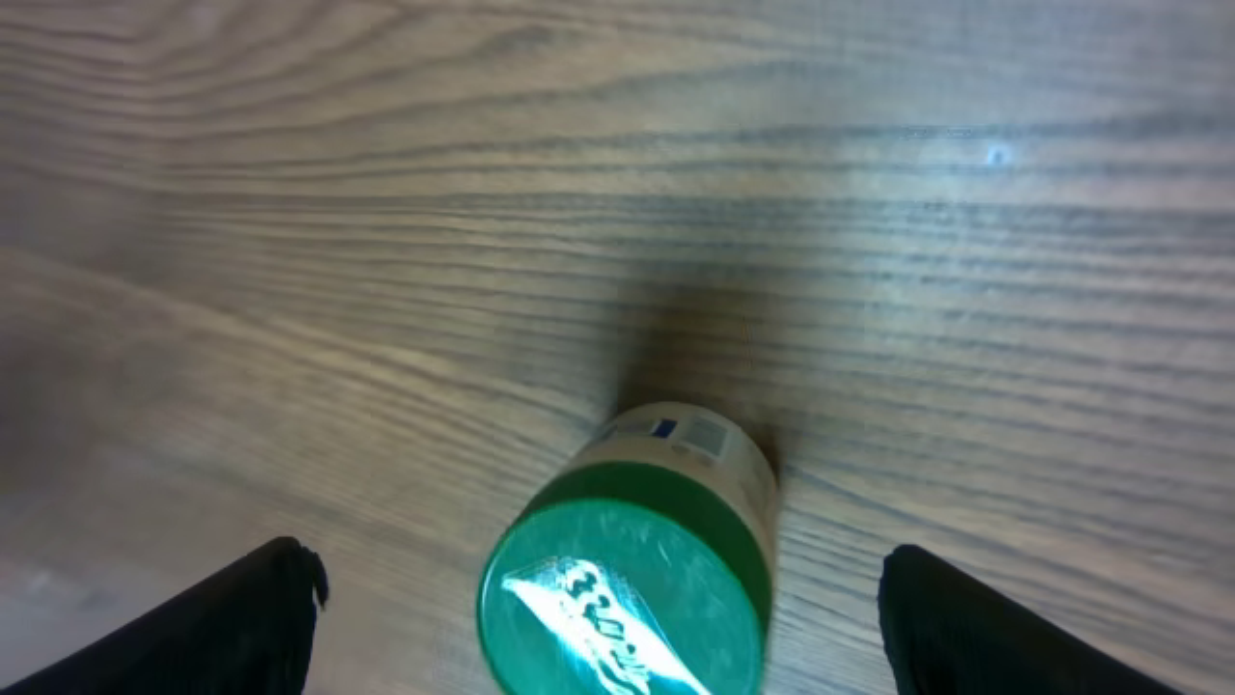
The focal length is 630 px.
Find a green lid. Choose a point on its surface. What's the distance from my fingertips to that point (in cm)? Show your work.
Where the fingertips would meet: pixel (610, 574), depth ≈ 9.5 cm
Green lid: pixel (624, 607), depth ≈ 12.8 cm
Ahead = object depth - fingertip depth = 12.8 - 9.5 = 3.3 cm
Right of the fingertips ≈ 0.3 cm
Down from the fingertips ≈ 1.9 cm
Distance = √(ahead² + right² + down²) = √(3.3² + 0.3² + 1.9²) = 3.8 cm
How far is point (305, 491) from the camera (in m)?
0.26
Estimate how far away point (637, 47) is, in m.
0.19
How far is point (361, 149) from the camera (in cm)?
22.5
